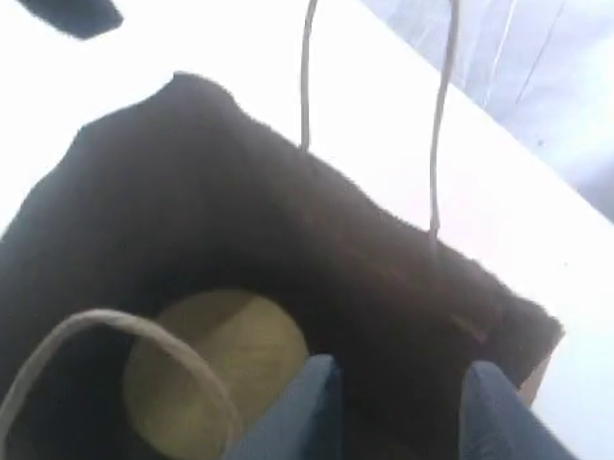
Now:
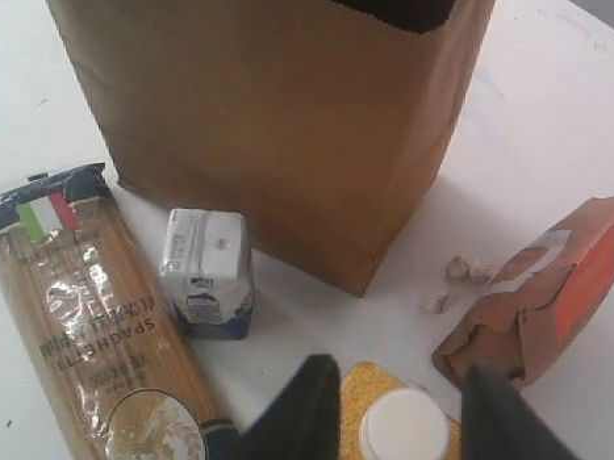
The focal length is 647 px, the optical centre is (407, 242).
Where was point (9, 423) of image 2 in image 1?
out of view
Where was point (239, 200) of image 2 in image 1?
out of view
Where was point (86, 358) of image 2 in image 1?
out of view
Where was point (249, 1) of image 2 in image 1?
out of view
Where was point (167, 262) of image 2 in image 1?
out of view
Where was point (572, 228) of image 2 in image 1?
out of view
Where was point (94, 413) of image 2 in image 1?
out of view
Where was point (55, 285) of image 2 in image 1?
out of view
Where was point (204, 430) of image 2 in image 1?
out of view
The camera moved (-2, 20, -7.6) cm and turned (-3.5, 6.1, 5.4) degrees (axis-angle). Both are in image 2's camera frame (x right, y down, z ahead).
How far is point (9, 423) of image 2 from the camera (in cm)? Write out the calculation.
Same point in image 1: out of view, so can't triangulate
Estimated depth ≈ 39.7 cm
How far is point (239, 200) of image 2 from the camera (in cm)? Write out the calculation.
Same point in image 1: out of view, so can't triangulate
Estimated depth ≈ 40.6 cm
